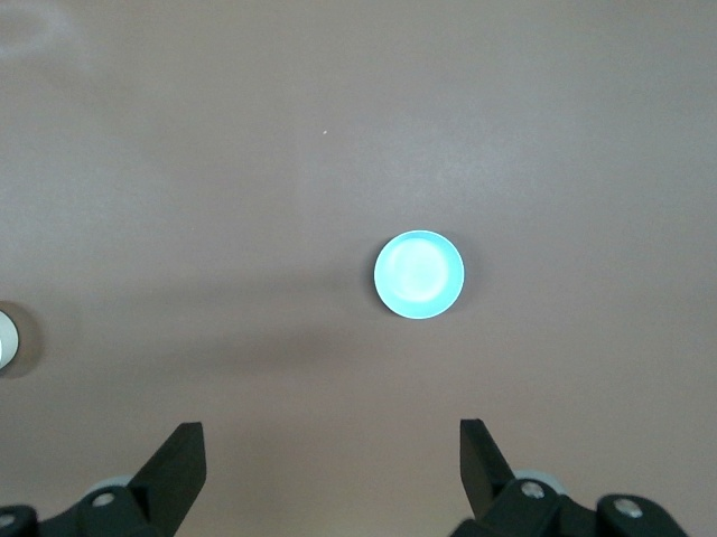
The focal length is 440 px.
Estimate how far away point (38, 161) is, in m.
0.61
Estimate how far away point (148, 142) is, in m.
0.61
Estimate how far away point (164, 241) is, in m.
0.62
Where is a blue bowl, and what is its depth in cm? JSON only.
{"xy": [417, 274], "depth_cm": 61.1}
